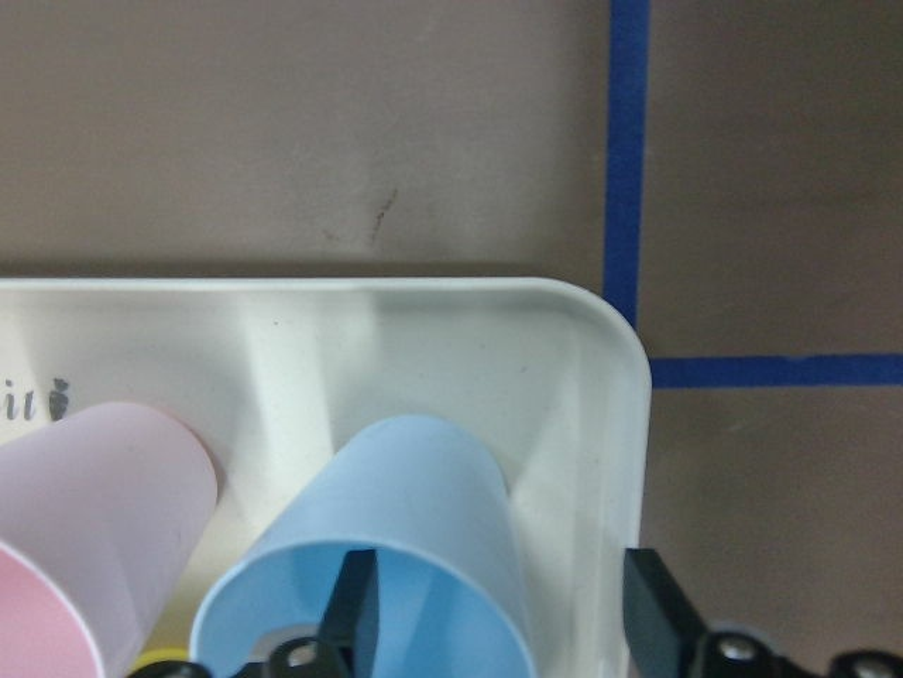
Can you tell me the distance from the gripper's fingers to the cup near (107,490)? Use a full sentence. Answer: The straight-line distance between the gripper tips and the cup near (107,490) is 10.6 centimetres.
